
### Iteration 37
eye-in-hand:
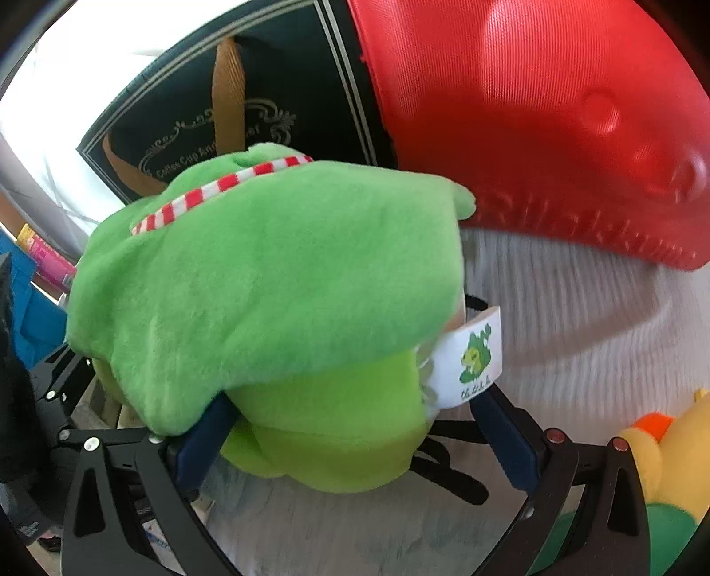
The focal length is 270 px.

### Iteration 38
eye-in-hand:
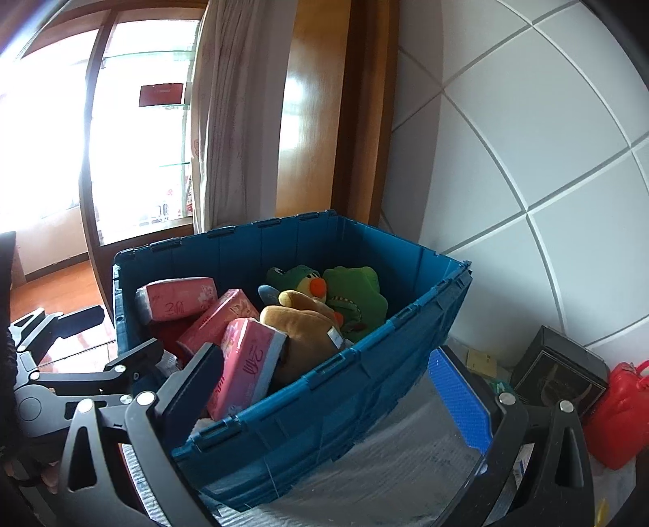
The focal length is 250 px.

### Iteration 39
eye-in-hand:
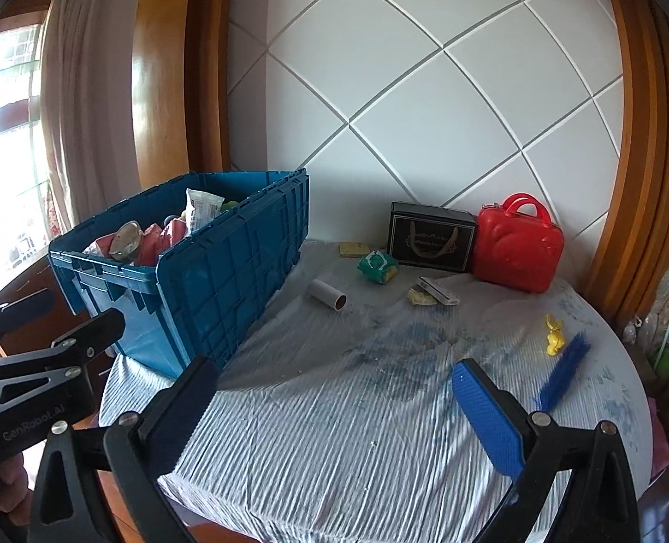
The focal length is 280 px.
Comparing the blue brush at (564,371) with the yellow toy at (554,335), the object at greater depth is the yellow toy.
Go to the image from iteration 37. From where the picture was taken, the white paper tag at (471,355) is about 8.1 centimeters away.
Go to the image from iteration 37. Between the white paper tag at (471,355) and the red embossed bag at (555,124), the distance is 10.0 centimeters.
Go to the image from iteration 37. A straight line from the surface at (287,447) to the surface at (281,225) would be 7.6 centimeters long.
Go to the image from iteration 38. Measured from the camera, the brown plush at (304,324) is 26.8 centimeters away.
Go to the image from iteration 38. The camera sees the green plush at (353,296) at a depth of 56.2 centimeters.
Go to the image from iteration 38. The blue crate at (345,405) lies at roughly 19.9 centimeters from the camera.
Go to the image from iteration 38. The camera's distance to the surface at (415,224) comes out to 72.7 centimeters.
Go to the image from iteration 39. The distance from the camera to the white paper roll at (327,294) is 71.3 centimeters.
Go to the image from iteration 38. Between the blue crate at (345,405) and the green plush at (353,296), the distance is 37.3 centimeters.
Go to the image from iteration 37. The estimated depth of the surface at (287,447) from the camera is 8.6 centimeters.
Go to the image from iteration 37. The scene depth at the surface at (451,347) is 7.9 centimeters.
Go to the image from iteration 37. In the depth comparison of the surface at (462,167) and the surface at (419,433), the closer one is the surface at (419,433).
